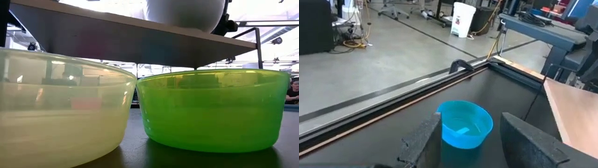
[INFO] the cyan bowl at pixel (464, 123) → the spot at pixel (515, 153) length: 0.39 meters
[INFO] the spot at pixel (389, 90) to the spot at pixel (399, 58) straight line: 0.89 meters
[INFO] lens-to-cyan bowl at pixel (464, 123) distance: 0.47 meters
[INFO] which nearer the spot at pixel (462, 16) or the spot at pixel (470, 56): The spot at pixel (470, 56)
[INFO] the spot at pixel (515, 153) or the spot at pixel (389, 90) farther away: The spot at pixel (389, 90)
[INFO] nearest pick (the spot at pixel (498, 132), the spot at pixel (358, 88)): The spot at pixel (498, 132)
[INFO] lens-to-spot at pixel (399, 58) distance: 2.94 meters
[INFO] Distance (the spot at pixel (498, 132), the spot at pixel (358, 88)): 1.91 meters
